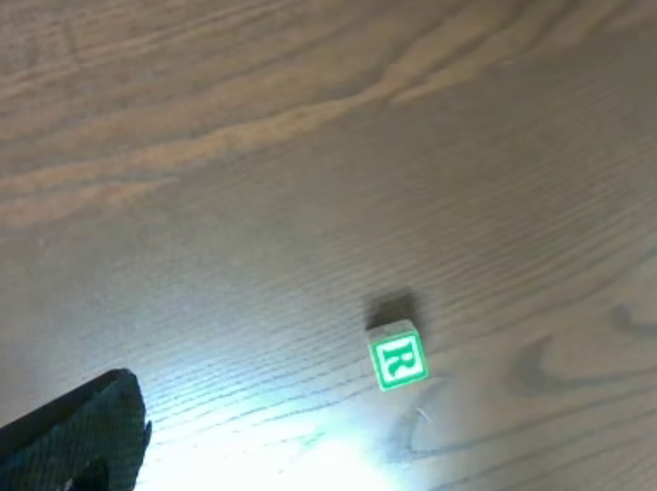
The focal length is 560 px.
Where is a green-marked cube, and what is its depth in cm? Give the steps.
Position in the image: (399, 355)
Endpoints: (373, 361), (421, 346)
Span in pixels = sqrt((421 - 373)**2 + (361 - 346)**2) = 50 px
True span ~ 3.0 cm
Depth = focal length * true span / span in pixels = 560 * 3.0 / 50 = 33.6 cm
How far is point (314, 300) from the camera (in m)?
0.354
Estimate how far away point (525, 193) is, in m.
0.374
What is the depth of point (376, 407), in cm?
36.3
